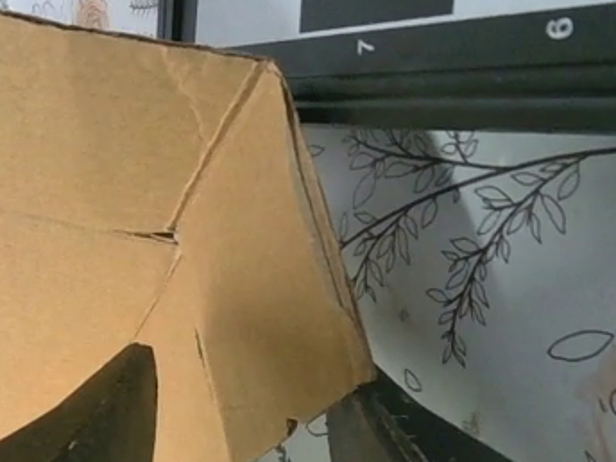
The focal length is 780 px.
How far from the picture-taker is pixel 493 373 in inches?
5.34

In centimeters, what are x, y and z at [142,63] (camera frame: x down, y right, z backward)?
(-2.8, -2.8, -12.8)

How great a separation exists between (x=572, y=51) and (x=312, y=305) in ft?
0.197

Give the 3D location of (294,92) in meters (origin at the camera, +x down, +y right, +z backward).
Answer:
(-0.025, -0.003, -0.144)

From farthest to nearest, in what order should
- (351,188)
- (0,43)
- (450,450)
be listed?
(351,188) → (0,43) → (450,450)

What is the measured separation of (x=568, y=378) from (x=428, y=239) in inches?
1.42

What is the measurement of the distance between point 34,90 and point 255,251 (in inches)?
1.87

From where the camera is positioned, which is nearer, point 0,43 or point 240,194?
point 0,43

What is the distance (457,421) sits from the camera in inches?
5.59

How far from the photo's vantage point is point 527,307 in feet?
0.428

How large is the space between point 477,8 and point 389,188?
4.8 centimetres

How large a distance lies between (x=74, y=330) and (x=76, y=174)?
46mm

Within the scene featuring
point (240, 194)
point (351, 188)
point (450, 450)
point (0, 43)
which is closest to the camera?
point (450, 450)

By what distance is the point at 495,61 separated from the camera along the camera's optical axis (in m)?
0.111

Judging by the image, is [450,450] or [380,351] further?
[380,351]

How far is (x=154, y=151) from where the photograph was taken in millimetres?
139

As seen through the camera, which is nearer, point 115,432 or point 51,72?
point 115,432

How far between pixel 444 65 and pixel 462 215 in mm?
32

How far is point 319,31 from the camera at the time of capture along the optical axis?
13.8 cm

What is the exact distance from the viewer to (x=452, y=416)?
143 millimetres

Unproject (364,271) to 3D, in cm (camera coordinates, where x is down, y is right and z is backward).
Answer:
(0.8, 1.1, -16.0)

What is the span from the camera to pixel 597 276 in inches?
4.76

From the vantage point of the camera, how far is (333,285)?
136mm
